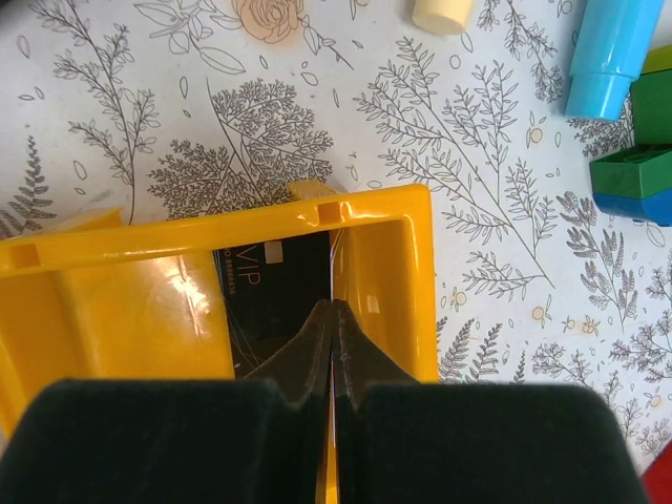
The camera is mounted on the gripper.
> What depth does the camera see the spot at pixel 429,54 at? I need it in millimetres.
It's about 202 mm away.
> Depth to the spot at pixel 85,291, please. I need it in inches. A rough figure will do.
8 in from the camera.
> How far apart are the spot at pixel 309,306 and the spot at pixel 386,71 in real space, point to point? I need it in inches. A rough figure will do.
That's roughly 5 in.
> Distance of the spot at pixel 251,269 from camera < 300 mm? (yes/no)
Yes.
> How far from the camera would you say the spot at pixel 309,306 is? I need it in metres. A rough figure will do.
Roughly 0.21 m.
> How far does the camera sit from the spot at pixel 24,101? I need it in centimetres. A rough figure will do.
About 17 cm from the camera.
